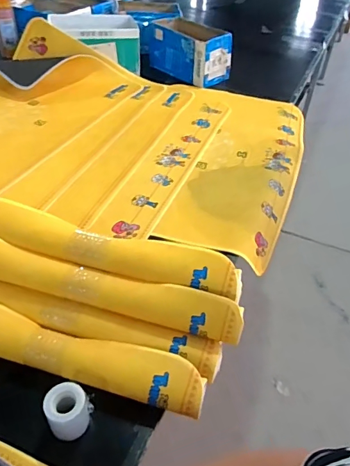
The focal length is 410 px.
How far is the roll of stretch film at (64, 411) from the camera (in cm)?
57.6
